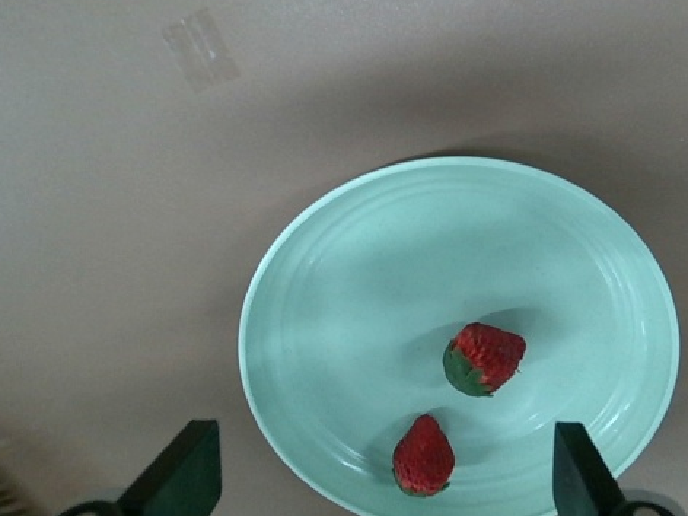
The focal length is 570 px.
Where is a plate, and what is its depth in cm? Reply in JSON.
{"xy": [333, 331], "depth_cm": 27.3}
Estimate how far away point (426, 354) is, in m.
0.278
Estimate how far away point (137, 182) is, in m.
0.254
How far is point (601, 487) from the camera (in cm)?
11.7
